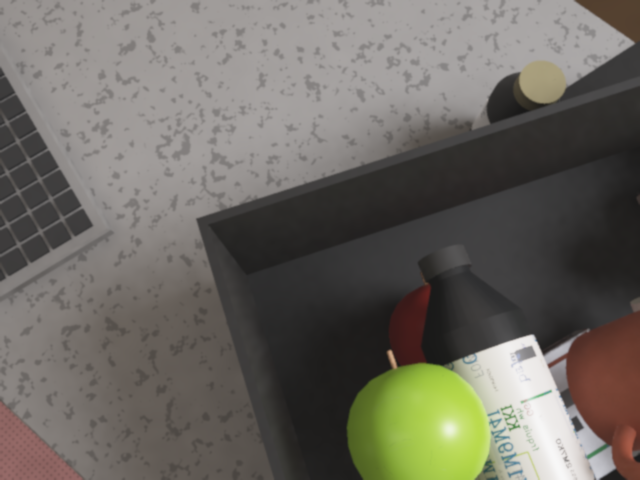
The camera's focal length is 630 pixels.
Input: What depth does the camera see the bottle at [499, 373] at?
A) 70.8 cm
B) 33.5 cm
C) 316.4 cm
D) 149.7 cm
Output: B
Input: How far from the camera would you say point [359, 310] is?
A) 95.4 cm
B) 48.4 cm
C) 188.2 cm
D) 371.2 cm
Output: B
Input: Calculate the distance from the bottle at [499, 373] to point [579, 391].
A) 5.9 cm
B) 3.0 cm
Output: A
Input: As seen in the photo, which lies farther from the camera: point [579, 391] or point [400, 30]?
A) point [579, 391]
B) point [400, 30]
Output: B
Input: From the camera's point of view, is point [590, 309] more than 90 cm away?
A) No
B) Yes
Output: A
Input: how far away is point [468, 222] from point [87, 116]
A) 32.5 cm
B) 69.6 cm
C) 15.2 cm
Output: A
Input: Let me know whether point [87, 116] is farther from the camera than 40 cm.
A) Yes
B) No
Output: A
